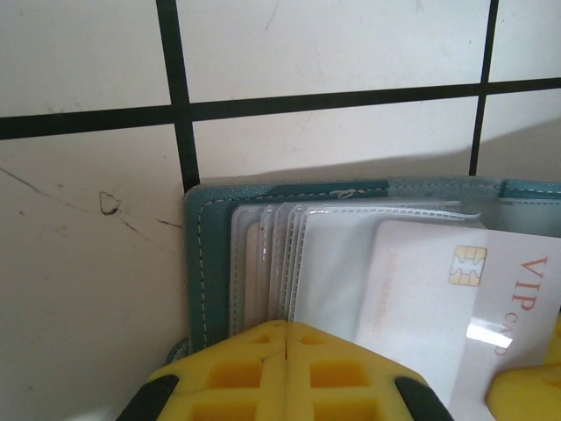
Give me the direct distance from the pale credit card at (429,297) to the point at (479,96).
7 cm
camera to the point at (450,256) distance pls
10 cm
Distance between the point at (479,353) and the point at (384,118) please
8 cm
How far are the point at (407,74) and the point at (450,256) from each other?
5 cm
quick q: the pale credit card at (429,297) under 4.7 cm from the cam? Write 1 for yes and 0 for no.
0
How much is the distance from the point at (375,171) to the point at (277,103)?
4 cm
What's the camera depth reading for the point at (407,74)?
10 cm
